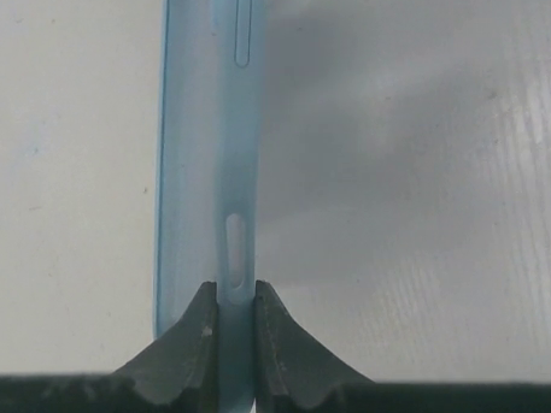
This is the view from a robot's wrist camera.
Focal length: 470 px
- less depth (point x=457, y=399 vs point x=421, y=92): Point x=457, y=399.
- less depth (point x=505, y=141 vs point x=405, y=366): Point x=505, y=141.
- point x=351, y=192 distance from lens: 20.6 cm.
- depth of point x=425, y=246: 20.1 cm.
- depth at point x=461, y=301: 20.1 cm.
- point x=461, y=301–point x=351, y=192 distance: 6.5 cm.
